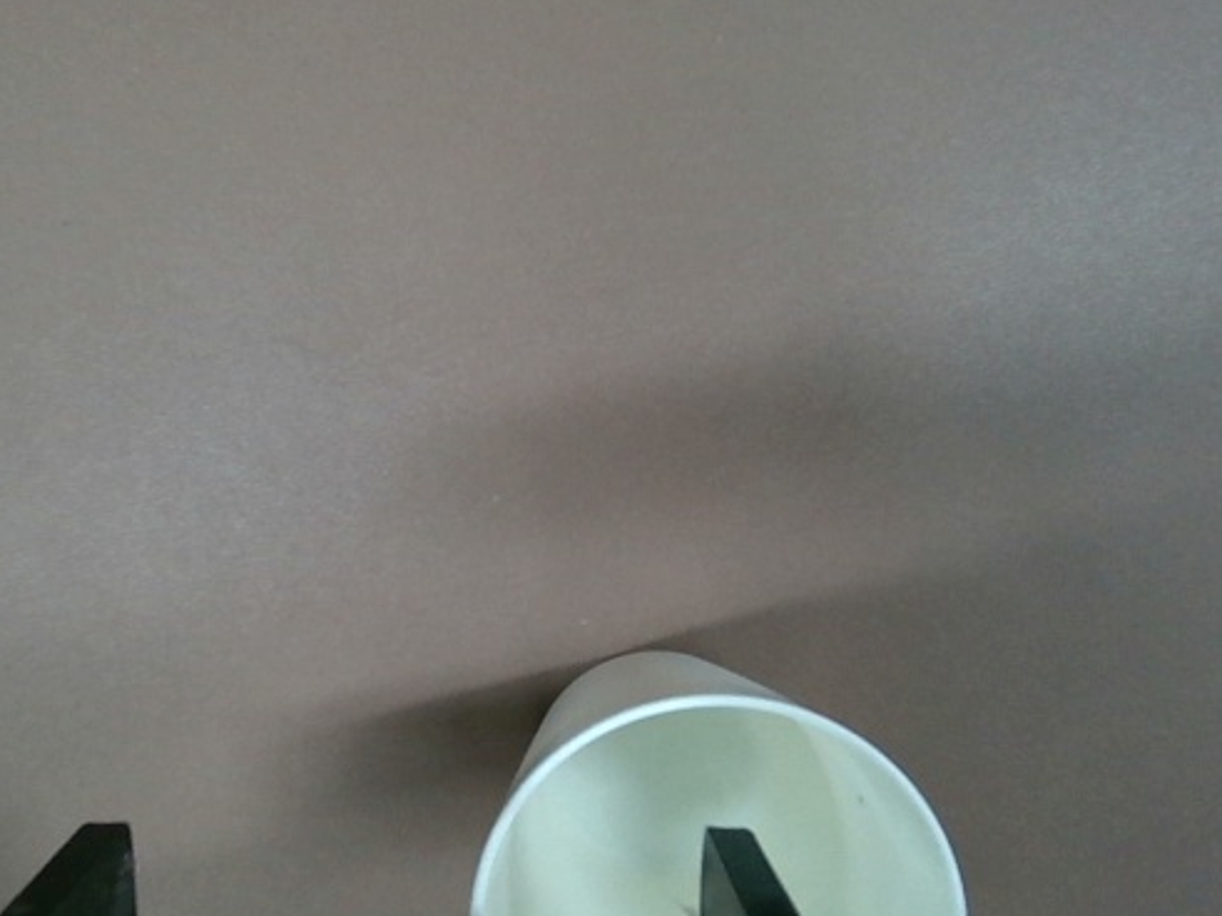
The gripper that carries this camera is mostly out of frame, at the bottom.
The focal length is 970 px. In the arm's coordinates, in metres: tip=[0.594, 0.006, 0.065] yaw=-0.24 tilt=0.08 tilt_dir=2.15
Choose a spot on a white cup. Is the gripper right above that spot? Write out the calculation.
White cup: pixel (660, 747)
Where the gripper would land: (455, 761)
Offset right in the picture ≈ 0.049 m
Offset up in the picture ≈ 0.004 m
Picture right, in the arm's axes = (cos(yaw), sin(yaw)) = (cos(-0.24), sin(-0.24)) = (0.971, -0.238)
Picture up, in the arm's axes = (-sin(yaw), cos(yaw)) = (0.238, 0.971)
Move = offset right · picture right + offset up · picture up = 0.049 · (0.971, -0.238) + 0.004 · (0.238, 0.971) = (0.049, -0.008) m
Goal = tip + move = (0.594, 0.006) + (0.049, -0.008) = (0.643, -0.002) m
Length of the move = √(0.049² + (-0.008)²) = 0.050 m
Lined up (within 0.02 m)? 0.050 ≥ 0.02, so no
